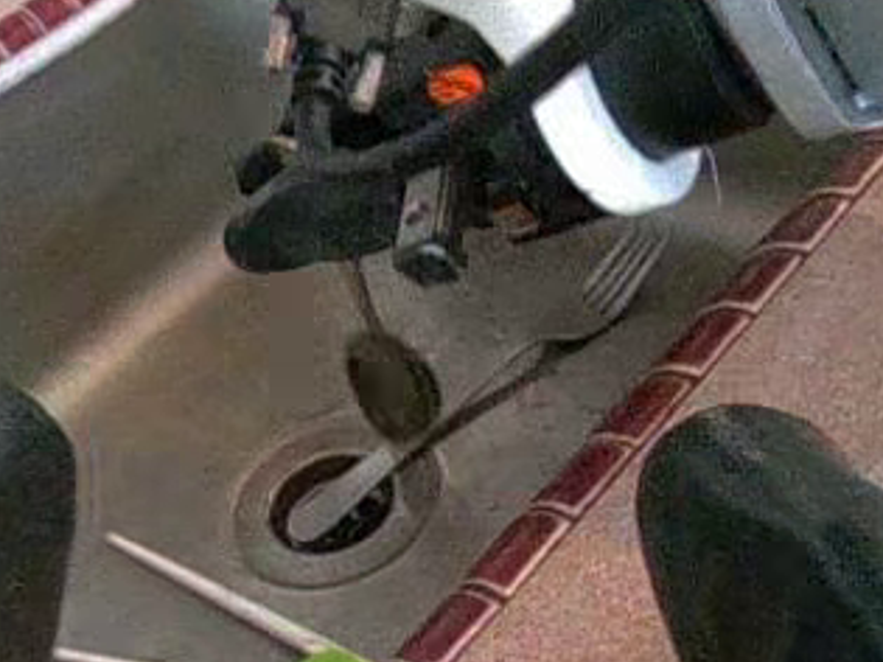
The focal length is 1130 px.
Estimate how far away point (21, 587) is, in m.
0.086
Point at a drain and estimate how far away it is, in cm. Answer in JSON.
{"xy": [391, 517], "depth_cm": 42.4}
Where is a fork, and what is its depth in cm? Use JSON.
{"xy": [609, 293], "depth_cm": 46.6}
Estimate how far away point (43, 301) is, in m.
0.489
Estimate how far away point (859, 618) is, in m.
0.071
